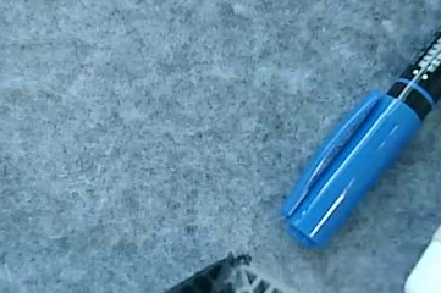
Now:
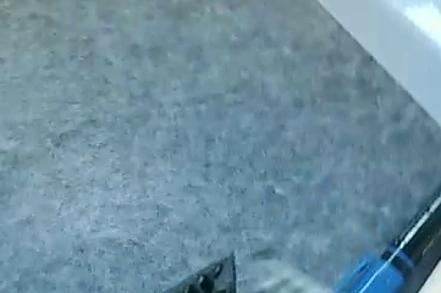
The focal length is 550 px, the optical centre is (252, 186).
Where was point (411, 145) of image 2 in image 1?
out of view
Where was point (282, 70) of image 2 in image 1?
out of view
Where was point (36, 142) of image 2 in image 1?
out of view
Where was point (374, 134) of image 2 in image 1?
out of view
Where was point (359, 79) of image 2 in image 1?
out of view
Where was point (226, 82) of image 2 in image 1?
out of view
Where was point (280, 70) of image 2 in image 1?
out of view
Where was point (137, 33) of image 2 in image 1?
out of view
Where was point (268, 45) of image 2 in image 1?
out of view
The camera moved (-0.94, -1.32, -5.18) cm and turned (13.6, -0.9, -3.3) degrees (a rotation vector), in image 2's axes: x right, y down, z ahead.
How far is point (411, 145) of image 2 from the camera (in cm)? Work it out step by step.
Same point in image 1: out of view, so can't triangulate
Depth: about 20.8 cm
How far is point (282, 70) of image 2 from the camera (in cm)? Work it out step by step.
Same point in image 1: out of view, so can't triangulate
Depth: about 23.0 cm
